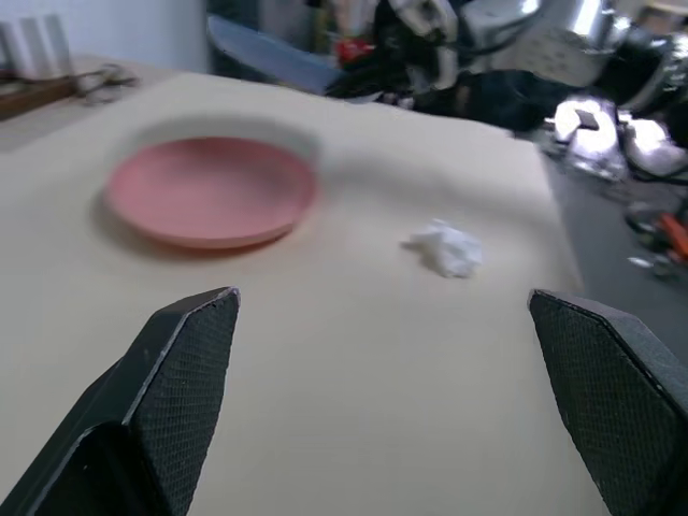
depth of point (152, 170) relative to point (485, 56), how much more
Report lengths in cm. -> roughly 7.1 cm
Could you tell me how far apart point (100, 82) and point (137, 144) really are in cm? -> roughly 22.8 cm
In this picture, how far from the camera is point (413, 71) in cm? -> roughly 35.3 cm
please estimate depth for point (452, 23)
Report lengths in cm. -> roughly 32.8 cm
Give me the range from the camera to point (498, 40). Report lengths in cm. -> roughly 34.1 cm
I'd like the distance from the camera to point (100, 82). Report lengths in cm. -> roughly 61.7 cm
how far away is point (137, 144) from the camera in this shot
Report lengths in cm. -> roughly 48.0 cm
